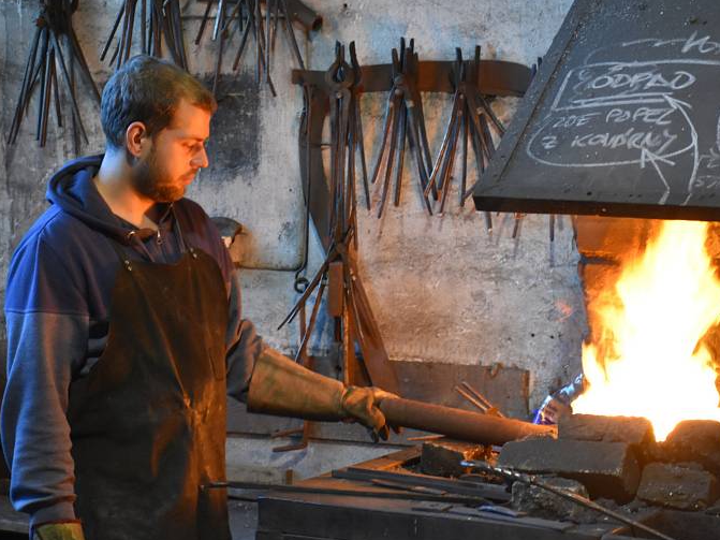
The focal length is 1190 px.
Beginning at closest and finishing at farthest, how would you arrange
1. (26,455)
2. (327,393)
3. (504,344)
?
(26,455), (327,393), (504,344)

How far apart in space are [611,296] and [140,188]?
1.72 meters

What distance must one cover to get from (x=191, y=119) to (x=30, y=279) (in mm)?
495

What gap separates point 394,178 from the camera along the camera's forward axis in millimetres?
4103

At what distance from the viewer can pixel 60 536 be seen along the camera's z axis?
2.29 metres

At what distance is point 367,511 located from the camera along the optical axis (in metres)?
2.44

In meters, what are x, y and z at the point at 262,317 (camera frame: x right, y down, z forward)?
(-0.35, 0.17, 4.27)

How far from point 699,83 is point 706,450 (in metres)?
0.83

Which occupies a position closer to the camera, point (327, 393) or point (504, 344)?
point (327, 393)

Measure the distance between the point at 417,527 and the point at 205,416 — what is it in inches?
21.9

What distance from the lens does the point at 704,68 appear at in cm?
272

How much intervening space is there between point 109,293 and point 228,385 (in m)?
0.54

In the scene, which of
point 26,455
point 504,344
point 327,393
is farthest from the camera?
point 504,344

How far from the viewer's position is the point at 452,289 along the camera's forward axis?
160 inches

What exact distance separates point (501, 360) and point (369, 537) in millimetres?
1679

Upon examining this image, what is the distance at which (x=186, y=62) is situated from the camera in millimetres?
4266

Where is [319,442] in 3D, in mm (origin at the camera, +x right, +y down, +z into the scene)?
(-144, 610, 4195)

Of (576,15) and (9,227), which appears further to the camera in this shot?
(9,227)

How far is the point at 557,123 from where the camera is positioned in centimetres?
283

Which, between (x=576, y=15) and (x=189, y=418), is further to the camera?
(x=576, y=15)

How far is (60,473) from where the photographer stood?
232cm

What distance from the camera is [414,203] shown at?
161 inches

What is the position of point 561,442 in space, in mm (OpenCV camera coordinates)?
(451, 386, 2651)
